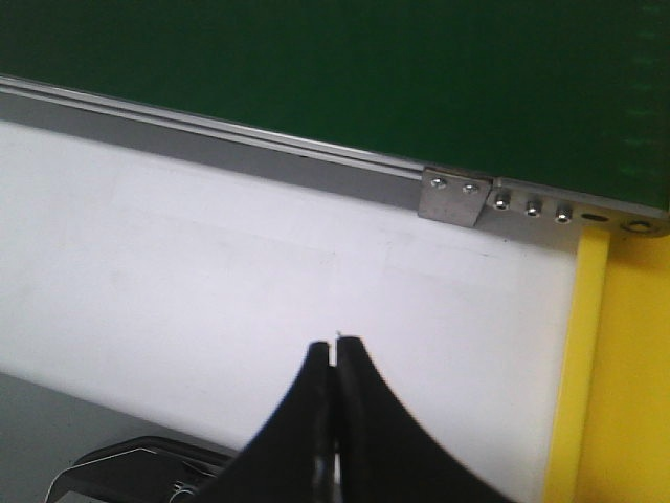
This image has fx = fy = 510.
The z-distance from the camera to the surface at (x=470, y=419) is 0.278 meters.
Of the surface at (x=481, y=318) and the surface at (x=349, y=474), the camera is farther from the surface at (x=481, y=318).
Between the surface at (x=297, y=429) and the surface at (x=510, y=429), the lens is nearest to the surface at (x=297, y=429).
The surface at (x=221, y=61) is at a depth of 0.279 meters.
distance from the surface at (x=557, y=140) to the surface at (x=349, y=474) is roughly 0.211 meters
